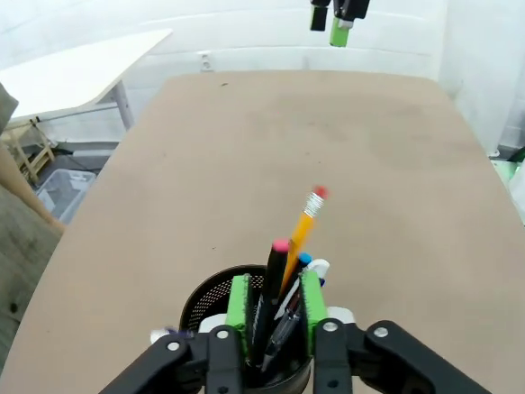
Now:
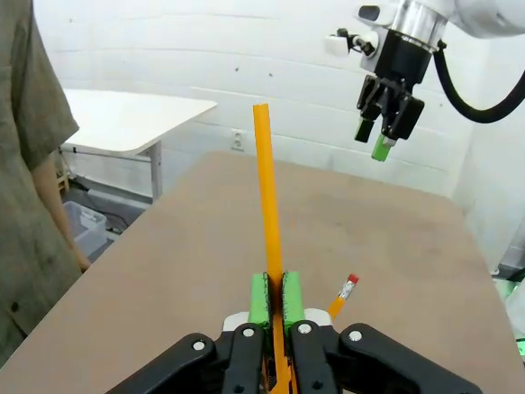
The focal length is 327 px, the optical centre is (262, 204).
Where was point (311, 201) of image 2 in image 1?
[281, 109]
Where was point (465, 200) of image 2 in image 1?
[452, 82]
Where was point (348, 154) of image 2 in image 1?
[323, 52]
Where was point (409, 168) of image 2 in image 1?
[388, 56]
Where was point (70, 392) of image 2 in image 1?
[69, 377]
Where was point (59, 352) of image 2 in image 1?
[52, 339]
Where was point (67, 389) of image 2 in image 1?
[65, 374]
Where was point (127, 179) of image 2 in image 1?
[106, 131]
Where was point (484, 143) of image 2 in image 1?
[463, 22]
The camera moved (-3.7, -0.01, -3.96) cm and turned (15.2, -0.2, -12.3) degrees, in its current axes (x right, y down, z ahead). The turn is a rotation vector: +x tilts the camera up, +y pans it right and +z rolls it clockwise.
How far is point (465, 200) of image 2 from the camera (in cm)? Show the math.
Same point in image 1: (452, 82)
Lens distortion: too large to triangulate
Depth by eye ≈ 145.8 cm
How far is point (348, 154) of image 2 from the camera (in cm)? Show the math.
Same point in image 1: (323, 52)
Lens distortion: too large to triangulate
Depth by eye ≈ 150.4 cm
